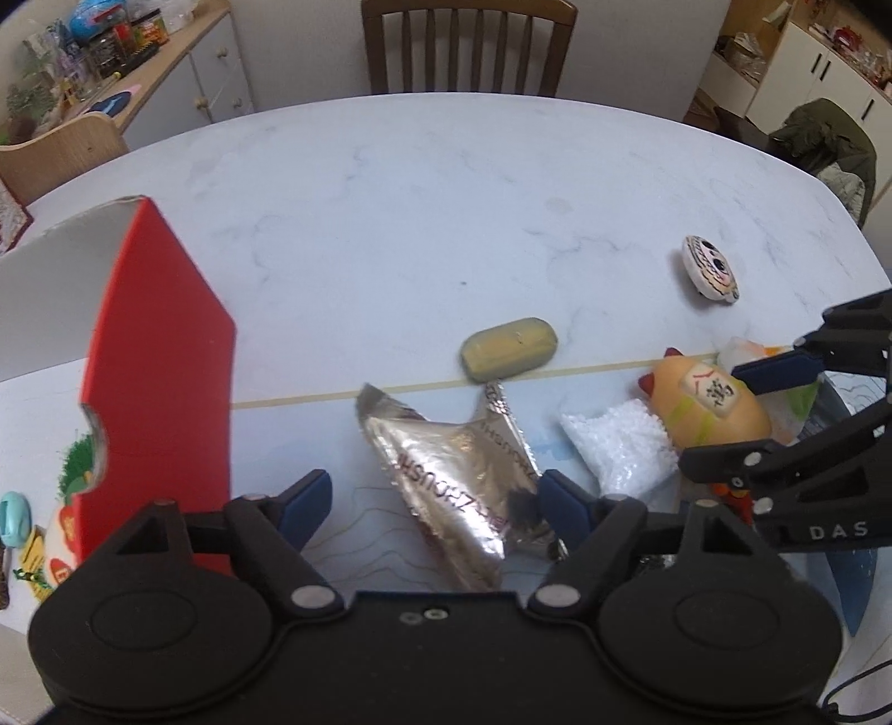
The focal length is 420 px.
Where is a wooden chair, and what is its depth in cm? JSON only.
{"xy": [478, 56], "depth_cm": 73.6}
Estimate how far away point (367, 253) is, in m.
0.26
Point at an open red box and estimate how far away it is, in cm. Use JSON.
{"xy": [156, 357], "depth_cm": 13.8}
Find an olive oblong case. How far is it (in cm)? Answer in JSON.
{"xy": [509, 348], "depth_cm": 21.1}
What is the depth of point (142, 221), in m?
0.13
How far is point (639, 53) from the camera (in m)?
0.78
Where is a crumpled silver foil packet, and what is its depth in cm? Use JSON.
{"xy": [457, 479], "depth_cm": 14.3}
